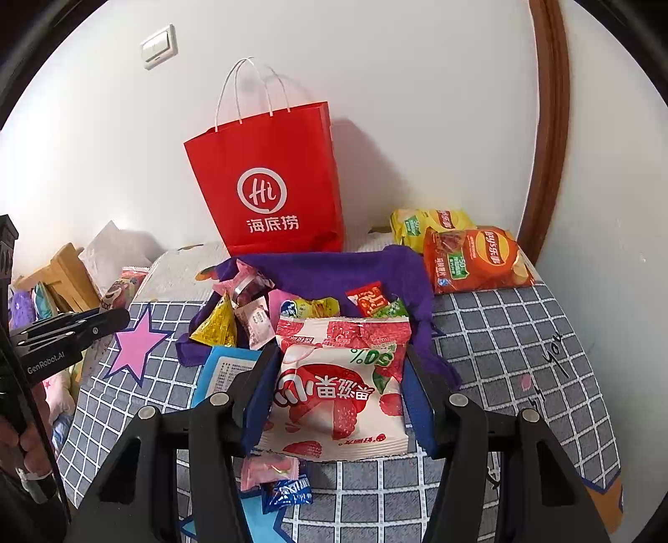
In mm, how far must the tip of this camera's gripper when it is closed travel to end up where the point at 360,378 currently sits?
31

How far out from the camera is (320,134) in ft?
1.03

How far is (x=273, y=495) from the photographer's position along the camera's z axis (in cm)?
18.7

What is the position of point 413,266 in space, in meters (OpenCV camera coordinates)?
(0.113, -0.027, 0.382)

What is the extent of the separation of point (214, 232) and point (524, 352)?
2.209ft

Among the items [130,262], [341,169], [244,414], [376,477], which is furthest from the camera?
[130,262]

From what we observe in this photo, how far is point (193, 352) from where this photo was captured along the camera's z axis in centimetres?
31.6

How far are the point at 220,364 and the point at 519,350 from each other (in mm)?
391

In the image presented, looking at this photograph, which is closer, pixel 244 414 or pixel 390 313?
pixel 244 414

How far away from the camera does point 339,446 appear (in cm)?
8.7

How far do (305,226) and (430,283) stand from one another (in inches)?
8.69

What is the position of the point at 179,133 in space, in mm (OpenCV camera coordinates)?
(-340, -323, 399)

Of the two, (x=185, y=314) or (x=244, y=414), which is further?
(x=185, y=314)

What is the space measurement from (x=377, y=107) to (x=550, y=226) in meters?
0.48

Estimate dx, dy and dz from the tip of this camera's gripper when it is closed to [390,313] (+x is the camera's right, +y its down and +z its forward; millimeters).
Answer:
(61, -2, 176)

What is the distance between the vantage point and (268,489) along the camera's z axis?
0.20 metres

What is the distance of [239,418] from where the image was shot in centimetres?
6.9

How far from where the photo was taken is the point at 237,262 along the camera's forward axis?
412mm

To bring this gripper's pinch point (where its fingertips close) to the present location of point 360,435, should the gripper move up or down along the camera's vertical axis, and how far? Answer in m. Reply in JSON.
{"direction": "down", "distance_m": 0.023}

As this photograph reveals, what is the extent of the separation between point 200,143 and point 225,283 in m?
0.23

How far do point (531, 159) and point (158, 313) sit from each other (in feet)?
2.85

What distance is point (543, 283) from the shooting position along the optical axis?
366mm

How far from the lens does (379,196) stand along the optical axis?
0.51 m

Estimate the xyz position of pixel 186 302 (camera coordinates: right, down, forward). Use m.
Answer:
(-0.290, 0.034, 0.427)

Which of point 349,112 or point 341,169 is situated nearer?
point 349,112

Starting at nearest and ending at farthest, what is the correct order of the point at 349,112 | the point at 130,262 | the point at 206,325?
1. the point at 206,325
2. the point at 349,112
3. the point at 130,262

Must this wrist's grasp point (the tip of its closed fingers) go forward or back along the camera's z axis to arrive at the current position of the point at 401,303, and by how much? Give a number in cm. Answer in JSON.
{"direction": "forward", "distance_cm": 17.1}
